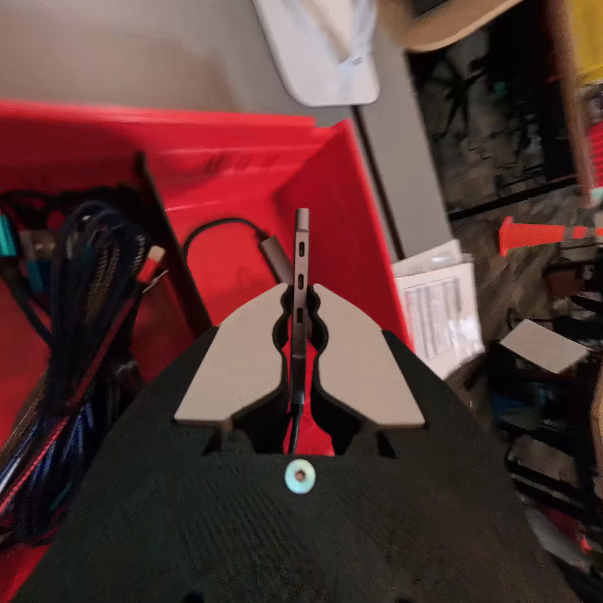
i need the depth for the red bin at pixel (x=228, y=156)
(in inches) Close to 6.6 inches.
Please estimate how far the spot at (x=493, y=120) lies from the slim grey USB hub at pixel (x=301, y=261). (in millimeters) Best guess: 3515 millimeters.
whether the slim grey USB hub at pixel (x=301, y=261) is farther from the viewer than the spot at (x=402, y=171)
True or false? false
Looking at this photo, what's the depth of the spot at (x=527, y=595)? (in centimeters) That's 3.8 centimeters.
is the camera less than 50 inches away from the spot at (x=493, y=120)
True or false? false
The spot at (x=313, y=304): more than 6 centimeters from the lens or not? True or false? true
